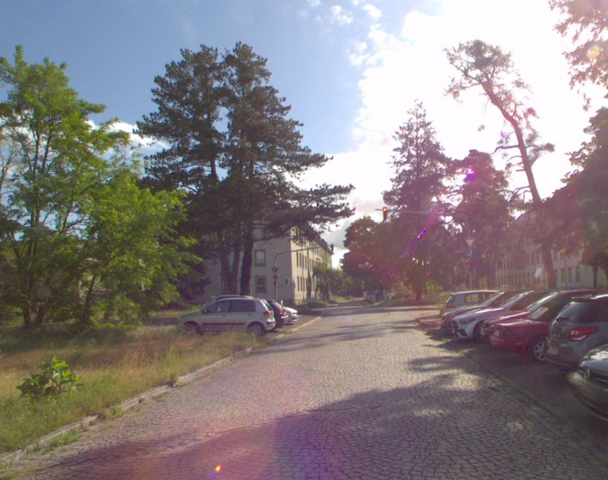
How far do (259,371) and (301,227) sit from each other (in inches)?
1325

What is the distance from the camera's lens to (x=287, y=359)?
39.8 feet

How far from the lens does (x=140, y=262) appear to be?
2307 cm

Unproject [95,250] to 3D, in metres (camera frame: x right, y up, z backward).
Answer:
(-7.09, -0.43, -19.34)

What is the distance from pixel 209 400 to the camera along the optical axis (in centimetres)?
793

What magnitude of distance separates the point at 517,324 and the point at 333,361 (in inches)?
159

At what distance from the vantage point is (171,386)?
973 centimetres

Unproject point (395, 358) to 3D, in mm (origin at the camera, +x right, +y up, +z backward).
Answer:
(2095, -2637, -11306)

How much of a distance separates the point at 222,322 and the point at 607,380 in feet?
53.6

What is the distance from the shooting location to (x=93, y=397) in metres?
7.60

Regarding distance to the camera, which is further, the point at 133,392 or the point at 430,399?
the point at 133,392

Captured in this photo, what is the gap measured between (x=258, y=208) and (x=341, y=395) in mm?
33192

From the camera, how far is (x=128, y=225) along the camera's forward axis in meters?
19.7

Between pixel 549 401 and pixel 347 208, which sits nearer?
pixel 549 401

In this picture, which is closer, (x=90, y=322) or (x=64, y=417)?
(x=64, y=417)

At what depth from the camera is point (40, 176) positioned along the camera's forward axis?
70.7 ft

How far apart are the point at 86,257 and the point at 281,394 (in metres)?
13.0

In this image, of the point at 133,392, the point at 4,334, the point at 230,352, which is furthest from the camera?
the point at 4,334

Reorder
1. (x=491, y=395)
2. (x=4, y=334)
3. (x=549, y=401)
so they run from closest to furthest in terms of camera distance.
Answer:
(x=549, y=401) → (x=491, y=395) → (x=4, y=334)

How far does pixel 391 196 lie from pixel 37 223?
5026 centimetres

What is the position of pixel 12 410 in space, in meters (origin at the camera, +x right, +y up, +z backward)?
(-3.60, -2.14, -6.93)

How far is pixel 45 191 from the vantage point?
18546mm

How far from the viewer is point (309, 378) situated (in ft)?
29.8
